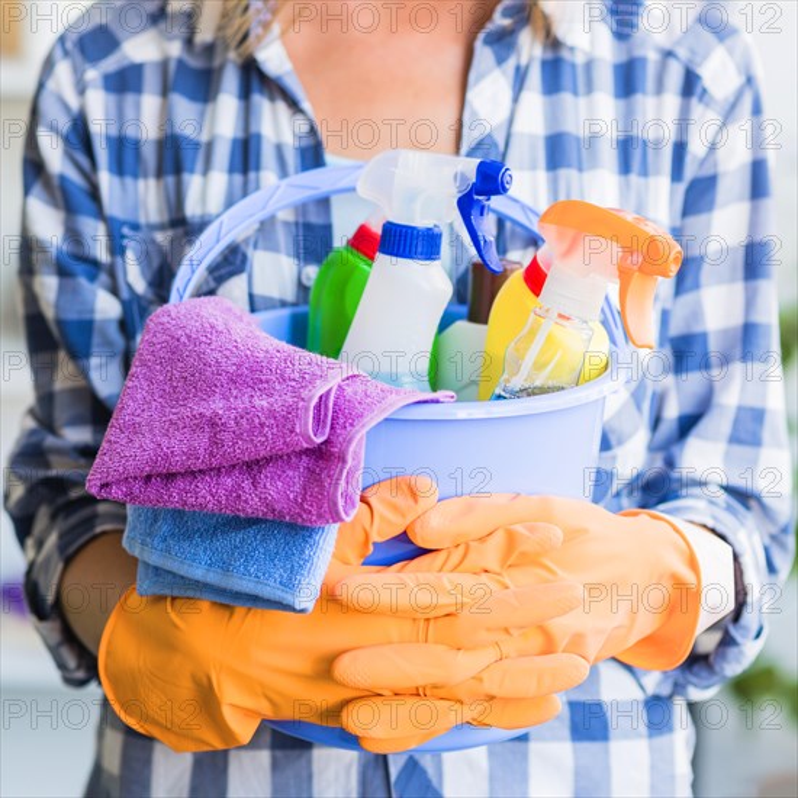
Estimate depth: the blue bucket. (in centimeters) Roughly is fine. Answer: 72 centimeters
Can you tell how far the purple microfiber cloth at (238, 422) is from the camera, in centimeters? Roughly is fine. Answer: 71 centimeters
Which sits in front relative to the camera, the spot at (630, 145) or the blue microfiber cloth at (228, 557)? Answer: the blue microfiber cloth at (228, 557)
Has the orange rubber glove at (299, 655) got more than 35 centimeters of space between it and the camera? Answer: yes
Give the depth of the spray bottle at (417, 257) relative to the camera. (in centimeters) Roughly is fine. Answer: 78 centimeters
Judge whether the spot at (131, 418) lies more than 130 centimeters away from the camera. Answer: no
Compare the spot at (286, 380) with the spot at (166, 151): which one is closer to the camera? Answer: the spot at (286, 380)
